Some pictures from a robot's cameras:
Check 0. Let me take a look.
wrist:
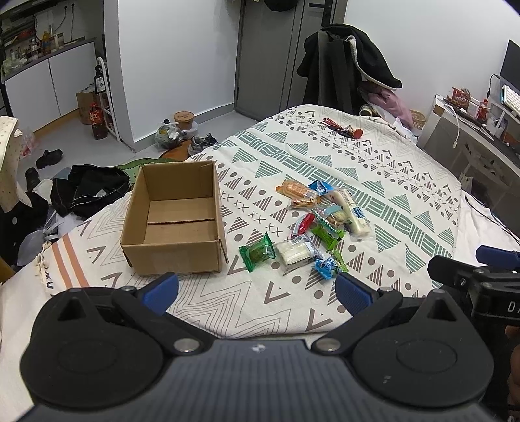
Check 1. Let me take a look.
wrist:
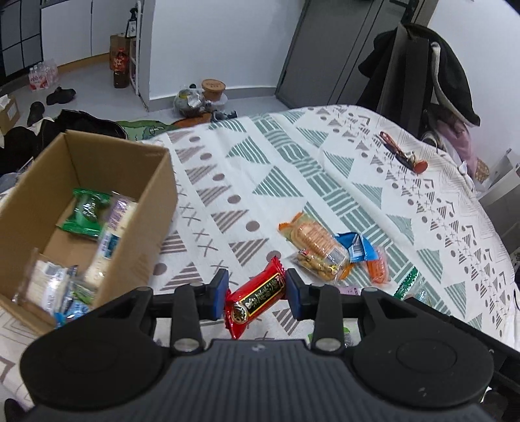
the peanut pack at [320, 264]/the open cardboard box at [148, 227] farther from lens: The peanut pack
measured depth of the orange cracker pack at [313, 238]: 29 cm
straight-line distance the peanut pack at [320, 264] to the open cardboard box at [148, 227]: 19 cm
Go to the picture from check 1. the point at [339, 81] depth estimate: 119 cm
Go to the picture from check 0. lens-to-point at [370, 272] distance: 41 cm
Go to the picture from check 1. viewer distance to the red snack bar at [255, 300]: 13 cm
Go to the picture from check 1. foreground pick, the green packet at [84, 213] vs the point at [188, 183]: The green packet at [84, 213]
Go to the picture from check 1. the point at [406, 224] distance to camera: 37 cm
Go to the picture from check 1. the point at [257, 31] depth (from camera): 113 cm
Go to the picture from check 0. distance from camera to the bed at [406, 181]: 62 cm
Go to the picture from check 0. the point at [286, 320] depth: 34 cm
